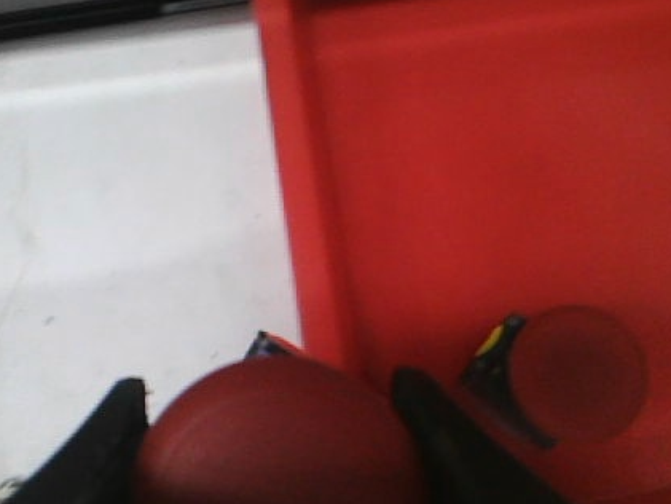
Is pixel (91, 195) more distant from the camera than 60 cm?
=> No.
Looking at this photo, what's the depth of pixel (212, 217)? Reply in plain English.
=> The estimated depth of pixel (212, 217) from the camera is 31.1 cm.
What distance separates pixel (279, 482) from the camera? Reply in plain English.
=> Pixel (279, 482) lies at roughly 8.9 cm from the camera.
Measure the straight-line distance from pixel (212, 217) to pixel (357, 294). Reply in plain English.
=> A straight line from pixel (212, 217) to pixel (357, 294) would be 6.5 cm long.
Tell me how far into the scene pixel (357, 294) sits, measured from the camera. Reply in plain English.
=> The camera is separated from pixel (357, 294) by 30.5 cm.
